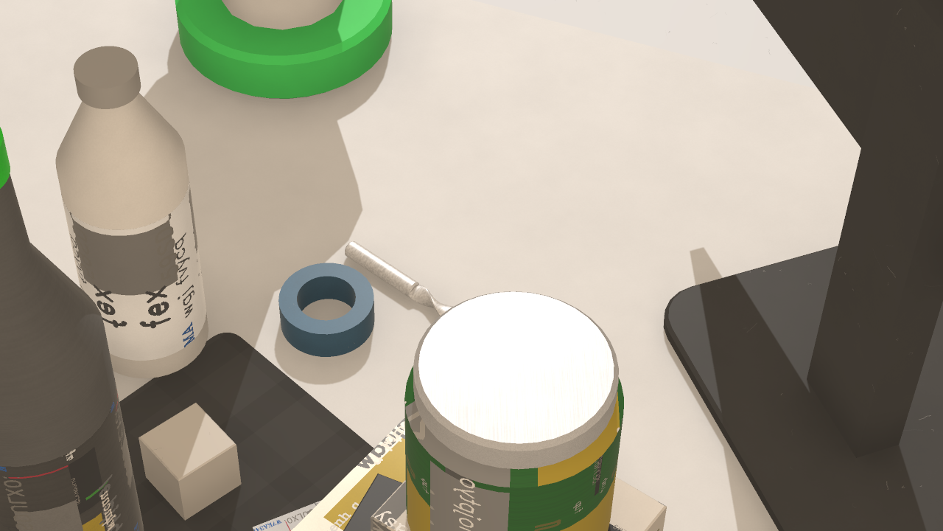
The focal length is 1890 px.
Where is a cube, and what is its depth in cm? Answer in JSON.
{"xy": [190, 461], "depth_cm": 93.0}
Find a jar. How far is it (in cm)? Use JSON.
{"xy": [512, 419], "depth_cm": 69.7}
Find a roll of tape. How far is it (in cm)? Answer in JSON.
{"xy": [326, 331], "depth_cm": 101.0}
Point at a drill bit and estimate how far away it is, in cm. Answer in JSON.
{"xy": [393, 276], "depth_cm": 105.1}
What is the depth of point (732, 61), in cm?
213.5
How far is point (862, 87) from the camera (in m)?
0.92
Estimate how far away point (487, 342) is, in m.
0.72
